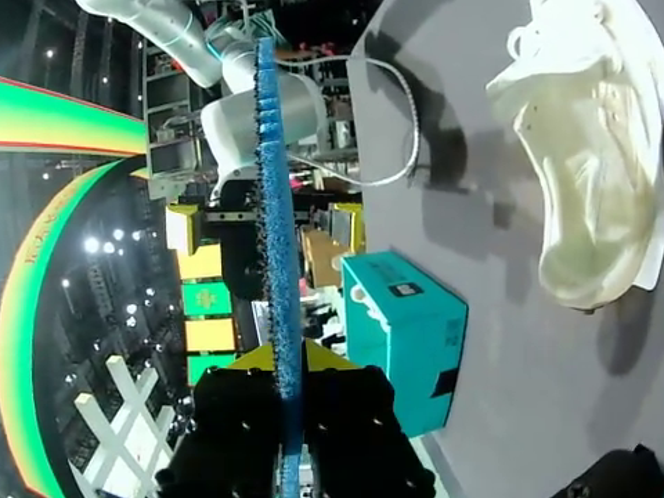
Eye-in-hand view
how far behind the point at 386,269, depth-wise, is the point at 155,190 (millimeters)? Number only.
Answer: 5258
how far behind the point at 549,244, depth-wise, is the point at 121,165 (millimeters)? Number only.
Answer: 4480
how far behind the point at 282,318, depth-wise, is the point at 519,187 (millimeters)? Number only.
Answer: 216
I'd like the distance from the camera to the point at 414,386. [millimeters] Number only.
Answer: 454
What is the direct line distance between the point at 282,318 and the point at 386,269 (millimeters)? Number only.
Answer: 588
